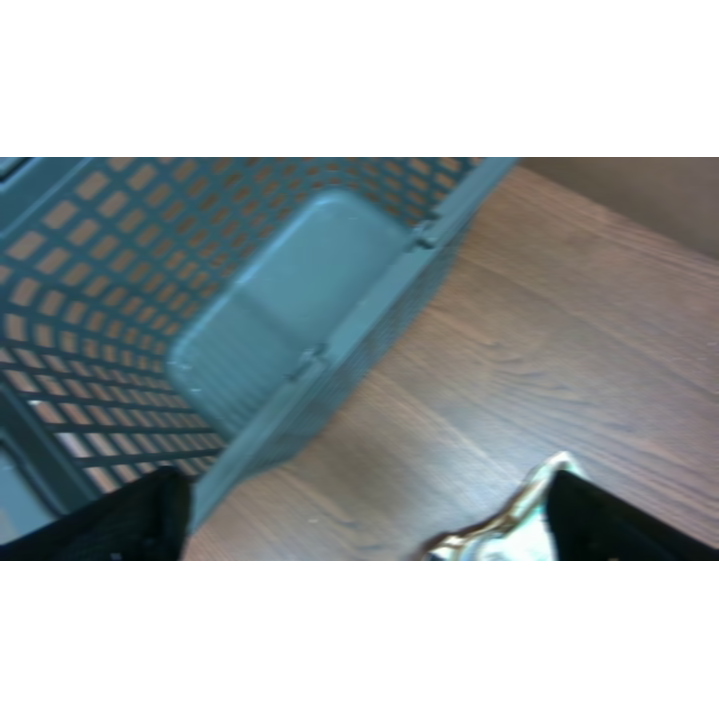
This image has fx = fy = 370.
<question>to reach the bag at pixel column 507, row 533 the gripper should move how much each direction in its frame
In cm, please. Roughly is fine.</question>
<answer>right by 15; down by 26; forward by 19</answer>
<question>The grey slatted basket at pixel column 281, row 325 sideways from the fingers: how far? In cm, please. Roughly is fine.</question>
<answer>left by 11</answer>
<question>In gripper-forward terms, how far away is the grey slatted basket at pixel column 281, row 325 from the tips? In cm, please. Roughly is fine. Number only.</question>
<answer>39</answer>
